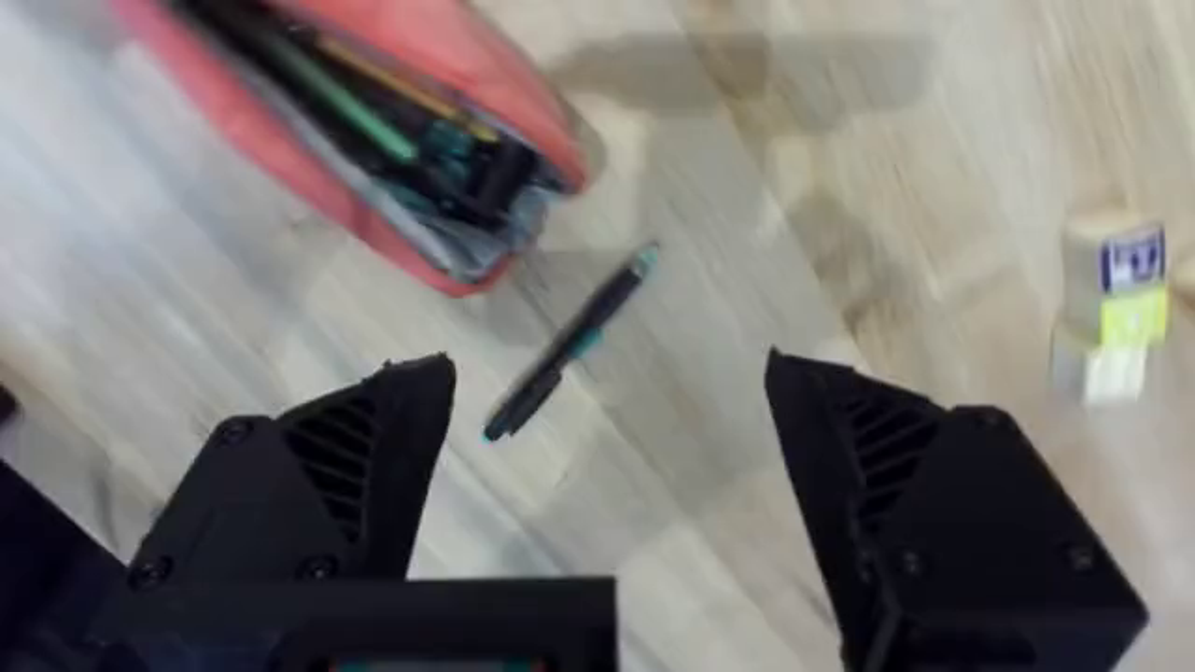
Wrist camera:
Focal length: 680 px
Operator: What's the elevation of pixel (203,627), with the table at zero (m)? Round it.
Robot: 0.28 m.
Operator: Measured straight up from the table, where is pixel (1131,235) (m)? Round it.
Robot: 0.03 m.
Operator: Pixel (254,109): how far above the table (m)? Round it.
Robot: 0.08 m.
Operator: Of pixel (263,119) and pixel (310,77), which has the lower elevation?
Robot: Pixel (310,77).
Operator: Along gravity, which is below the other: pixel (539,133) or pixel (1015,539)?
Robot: Pixel (539,133).
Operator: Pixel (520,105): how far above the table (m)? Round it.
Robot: 0.08 m.
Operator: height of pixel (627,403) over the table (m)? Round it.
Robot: 0.00 m.
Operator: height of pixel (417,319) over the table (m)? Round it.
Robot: 0.00 m.
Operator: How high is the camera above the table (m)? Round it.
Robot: 0.34 m.
